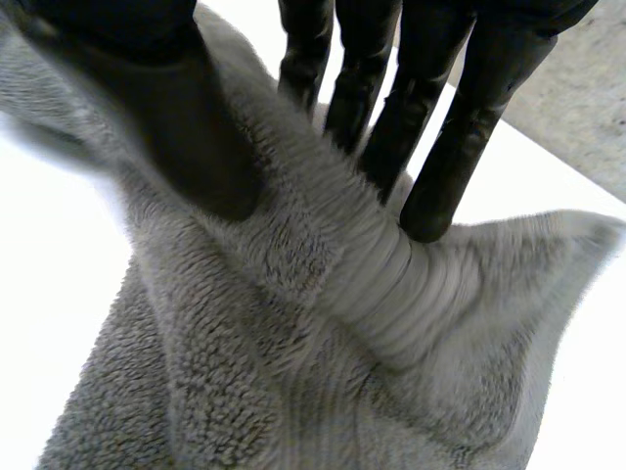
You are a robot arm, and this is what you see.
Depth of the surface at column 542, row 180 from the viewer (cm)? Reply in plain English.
The range from the camera to the surface at column 542, row 180 is 48.9 centimeters.
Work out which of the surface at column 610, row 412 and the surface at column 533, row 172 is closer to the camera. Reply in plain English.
Between the surface at column 533, row 172 and the surface at column 610, row 412, the nearer to the camera turns out to be the surface at column 610, row 412.
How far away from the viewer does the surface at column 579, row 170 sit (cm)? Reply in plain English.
Looking through the camera, the surface at column 579, row 170 is about 54.2 centimeters away.
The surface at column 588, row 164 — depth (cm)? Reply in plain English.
From where the picture was taken, the surface at column 588, row 164 is about 53.3 centimeters away.
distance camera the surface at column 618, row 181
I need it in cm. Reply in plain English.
The surface at column 618, row 181 has a depth from the camera of 51.8 centimeters.
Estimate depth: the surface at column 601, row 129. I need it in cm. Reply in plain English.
From the look of it, the surface at column 601, row 129 is 51.3 centimeters from the camera.
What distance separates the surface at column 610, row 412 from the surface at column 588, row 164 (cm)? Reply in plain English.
The Euclidean distance from the surface at column 610, row 412 to the surface at column 588, row 164 measures 43.9 centimeters.
